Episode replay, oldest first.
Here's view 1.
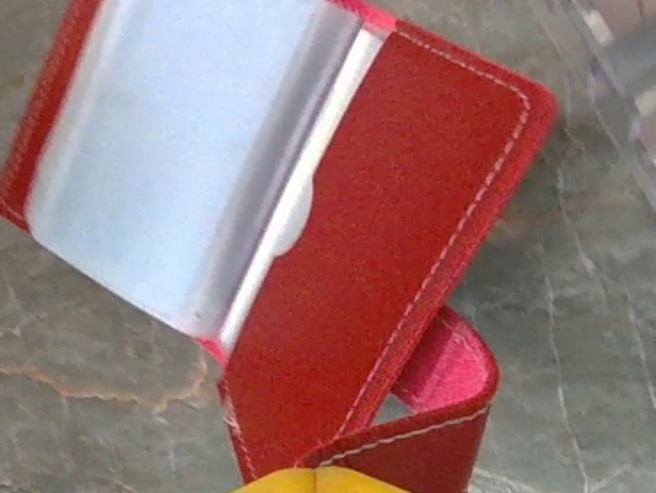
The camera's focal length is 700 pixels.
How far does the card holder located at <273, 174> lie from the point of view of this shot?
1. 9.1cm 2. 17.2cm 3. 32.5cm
2. 17.2cm

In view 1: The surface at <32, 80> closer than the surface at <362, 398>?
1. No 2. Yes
1. No

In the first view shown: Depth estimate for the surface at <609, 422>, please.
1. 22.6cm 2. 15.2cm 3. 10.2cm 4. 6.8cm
2. 15.2cm

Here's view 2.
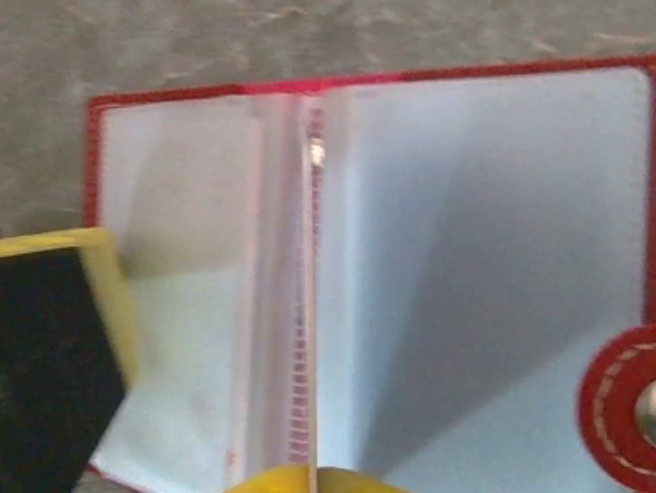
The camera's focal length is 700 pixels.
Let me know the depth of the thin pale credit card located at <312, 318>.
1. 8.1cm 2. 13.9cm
2. 13.9cm

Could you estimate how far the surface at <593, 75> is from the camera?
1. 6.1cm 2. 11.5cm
2. 11.5cm

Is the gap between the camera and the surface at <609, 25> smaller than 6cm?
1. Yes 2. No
2. No

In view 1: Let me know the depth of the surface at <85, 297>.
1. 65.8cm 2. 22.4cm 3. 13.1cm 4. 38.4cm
2. 22.4cm

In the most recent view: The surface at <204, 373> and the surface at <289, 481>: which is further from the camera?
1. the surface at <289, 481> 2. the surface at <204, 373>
2. the surface at <204, 373>

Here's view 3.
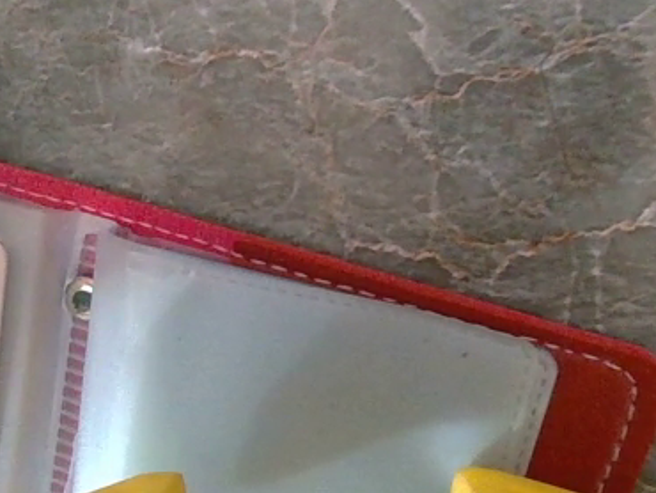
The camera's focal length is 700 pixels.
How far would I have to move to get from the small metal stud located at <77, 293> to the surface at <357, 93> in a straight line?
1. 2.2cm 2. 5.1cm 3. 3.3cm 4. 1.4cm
2. 5.1cm

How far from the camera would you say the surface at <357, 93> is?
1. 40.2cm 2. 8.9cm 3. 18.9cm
2. 8.9cm

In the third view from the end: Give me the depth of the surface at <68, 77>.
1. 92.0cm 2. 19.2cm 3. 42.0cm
2. 19.2cm

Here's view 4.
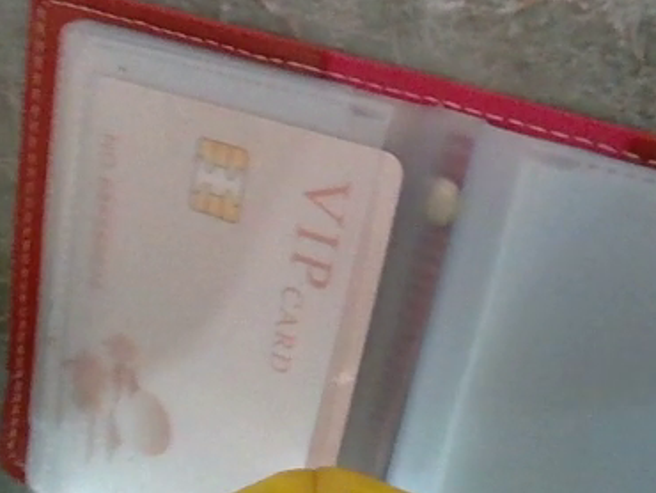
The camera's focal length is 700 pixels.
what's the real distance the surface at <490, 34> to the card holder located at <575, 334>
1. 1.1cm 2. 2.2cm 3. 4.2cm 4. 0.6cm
3. 4.2cm

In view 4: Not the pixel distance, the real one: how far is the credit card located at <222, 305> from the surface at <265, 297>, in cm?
0.9cm.

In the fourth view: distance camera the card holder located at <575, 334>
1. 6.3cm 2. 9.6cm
2. 9.6cm

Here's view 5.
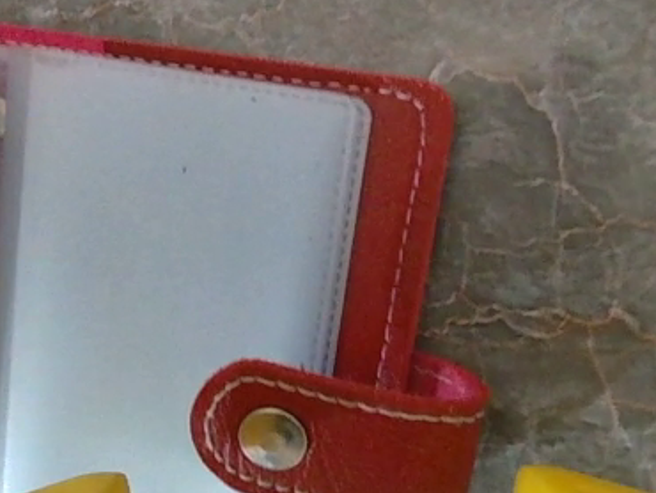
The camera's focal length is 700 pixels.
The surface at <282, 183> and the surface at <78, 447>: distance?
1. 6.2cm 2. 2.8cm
1. 6.2cm

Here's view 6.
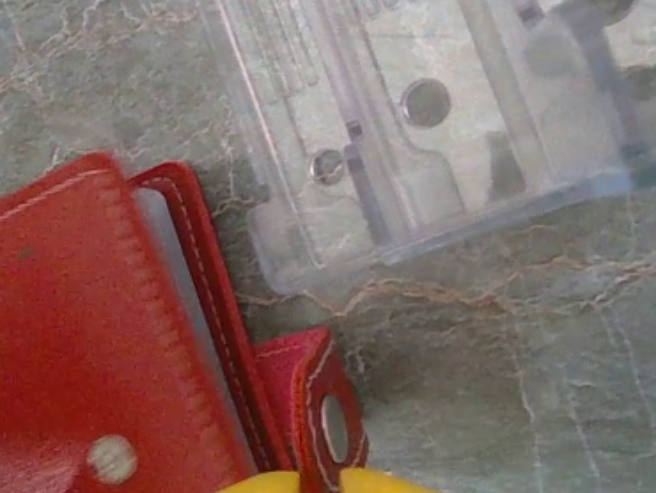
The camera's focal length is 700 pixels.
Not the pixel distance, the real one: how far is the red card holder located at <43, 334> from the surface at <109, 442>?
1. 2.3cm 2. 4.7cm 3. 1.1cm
1. 2.3cm

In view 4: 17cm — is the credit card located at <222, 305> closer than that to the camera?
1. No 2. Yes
2. Yes

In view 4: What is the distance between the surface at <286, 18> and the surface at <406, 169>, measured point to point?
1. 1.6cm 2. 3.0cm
2. 3.0cm

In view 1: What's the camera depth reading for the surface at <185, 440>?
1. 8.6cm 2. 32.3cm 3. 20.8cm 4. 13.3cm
3. 20.8cm

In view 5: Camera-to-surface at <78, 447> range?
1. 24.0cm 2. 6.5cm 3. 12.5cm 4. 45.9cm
3. 12.5cm

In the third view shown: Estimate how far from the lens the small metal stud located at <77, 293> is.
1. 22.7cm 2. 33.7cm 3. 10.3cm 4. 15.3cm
3. 10.3cm

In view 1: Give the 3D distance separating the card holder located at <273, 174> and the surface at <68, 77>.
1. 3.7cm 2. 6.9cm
2. 6.9cm

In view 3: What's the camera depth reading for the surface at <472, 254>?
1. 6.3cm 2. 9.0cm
2. 9.0cm

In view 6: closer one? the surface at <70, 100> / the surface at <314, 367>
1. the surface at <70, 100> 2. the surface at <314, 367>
2. the surface at <314, 367>

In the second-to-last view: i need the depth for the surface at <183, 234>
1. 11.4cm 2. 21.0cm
1. 11.4cm

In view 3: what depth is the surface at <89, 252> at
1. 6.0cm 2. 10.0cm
2. 10.0cm

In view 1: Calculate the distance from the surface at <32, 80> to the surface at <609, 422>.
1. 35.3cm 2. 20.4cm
2. 20.4cm

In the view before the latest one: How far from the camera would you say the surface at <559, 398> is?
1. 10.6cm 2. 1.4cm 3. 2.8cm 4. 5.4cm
1. 10.6cm

